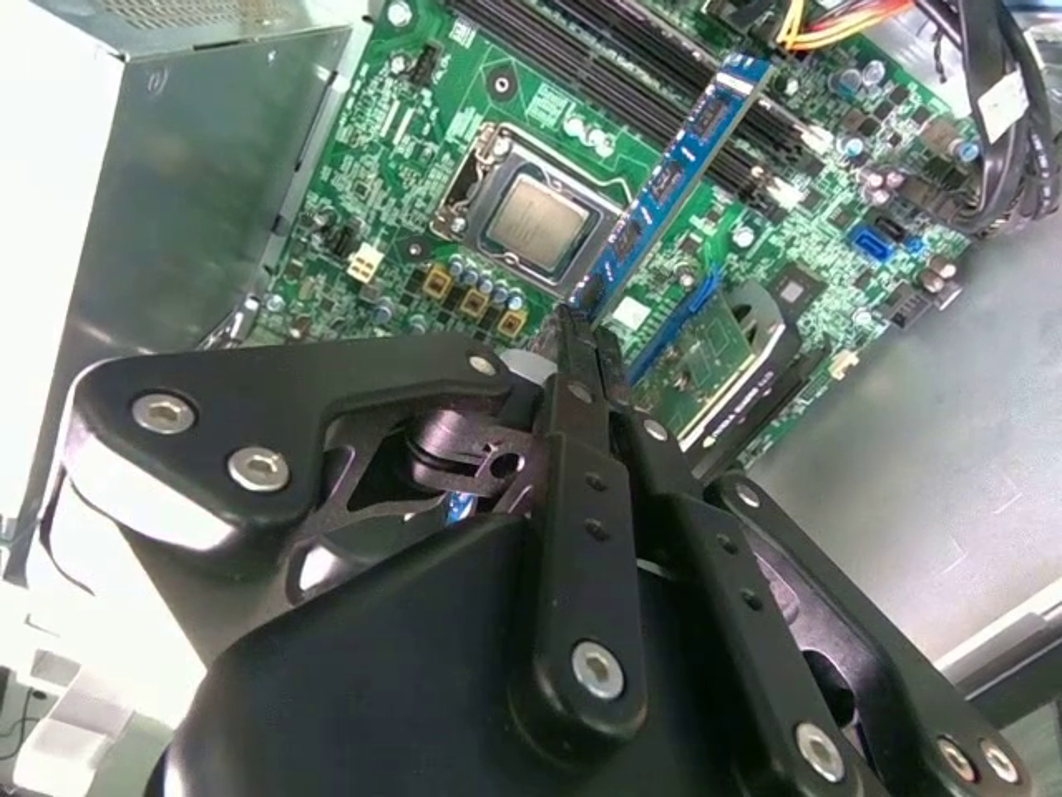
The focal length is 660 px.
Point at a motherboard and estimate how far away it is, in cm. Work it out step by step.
Position in the image: (503, 132)
Opposite edges: (337, 120), (950, 302)
Size in pixels = √((950 − 337)² + (302 − 120)²) = 639 px
Physical size ≈ 25.5 cm
Depth = focal length × physical size / size in pixels = 660 × 25.5 / 639 = 26.3 cm
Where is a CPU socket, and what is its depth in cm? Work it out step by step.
Position in the image: (521, 206)
Opposite edges: (501, 264), (558, 155)
Size in pixels = √((558 − 501)² + (264 − 155)²) = 123 px
Physical size ≈ 4.9 cm
Depth = focal length × physical size / size in pixels = 660 × 4.9 / 123 = 26.3 cm
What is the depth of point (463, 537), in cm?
8.4
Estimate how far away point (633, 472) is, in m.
0.12
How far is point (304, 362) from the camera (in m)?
0.09
